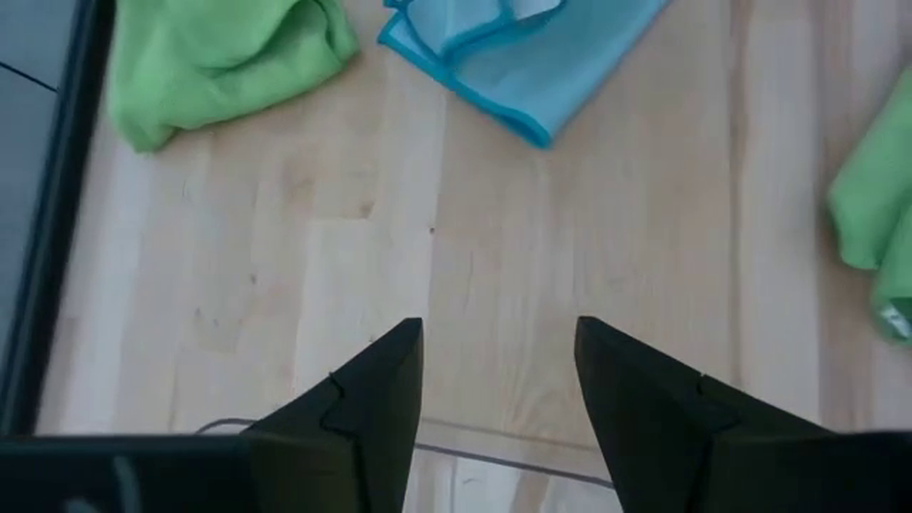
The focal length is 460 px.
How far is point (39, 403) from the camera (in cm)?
35.4
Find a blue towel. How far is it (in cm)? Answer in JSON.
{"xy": [523, 56], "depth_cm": 32.2}
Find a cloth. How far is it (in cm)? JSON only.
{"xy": [217, 57], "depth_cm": 33.4}
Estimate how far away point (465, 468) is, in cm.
29.1
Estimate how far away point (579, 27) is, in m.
0.317
